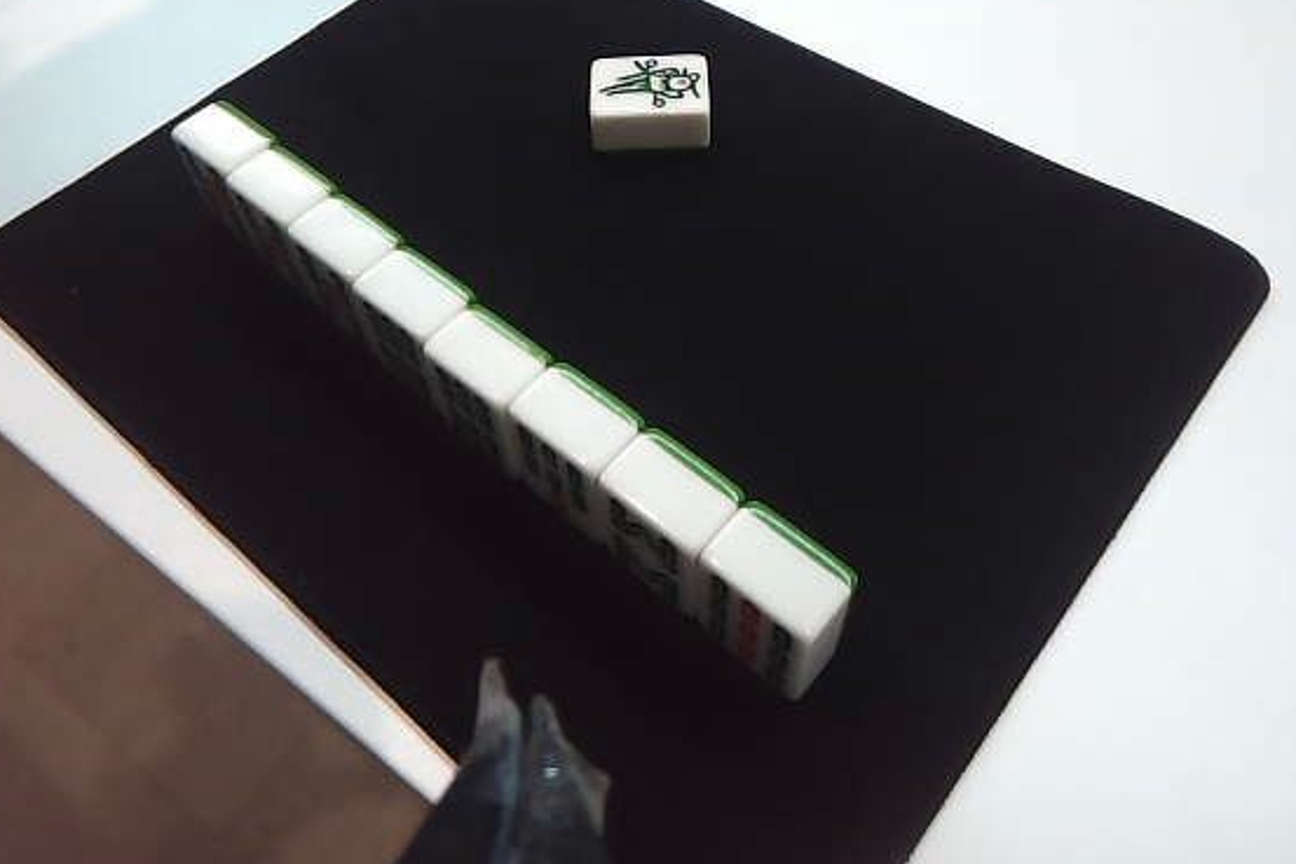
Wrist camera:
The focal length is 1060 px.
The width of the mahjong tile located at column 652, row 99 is 1.8 in.
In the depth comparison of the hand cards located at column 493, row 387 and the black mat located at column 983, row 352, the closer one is the hand cards.
